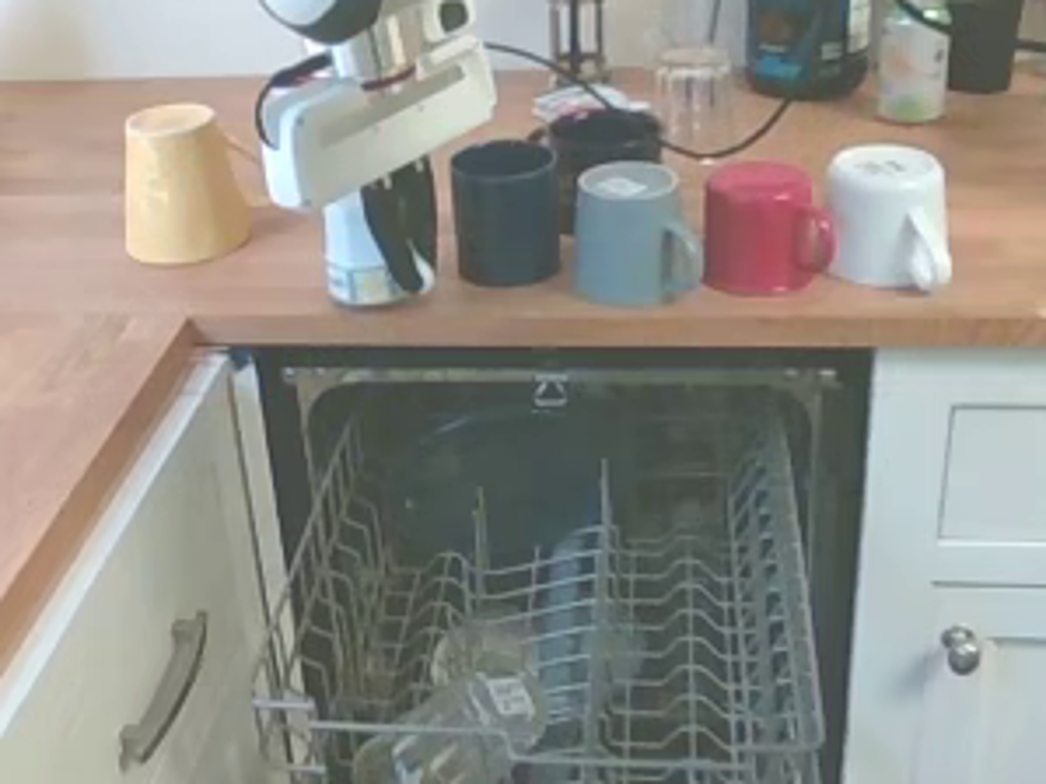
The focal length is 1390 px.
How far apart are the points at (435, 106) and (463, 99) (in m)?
0.029
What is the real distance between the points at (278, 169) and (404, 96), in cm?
11.4
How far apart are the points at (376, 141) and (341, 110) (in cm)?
4.0
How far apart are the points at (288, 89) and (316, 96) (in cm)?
2.0
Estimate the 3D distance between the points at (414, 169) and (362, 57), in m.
0.111
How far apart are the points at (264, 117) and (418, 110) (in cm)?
12.7
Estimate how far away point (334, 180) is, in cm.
95.9
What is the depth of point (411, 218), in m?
1.034
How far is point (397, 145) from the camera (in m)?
0.994
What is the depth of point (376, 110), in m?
0.980
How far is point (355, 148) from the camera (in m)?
0.968
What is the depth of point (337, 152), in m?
0.958
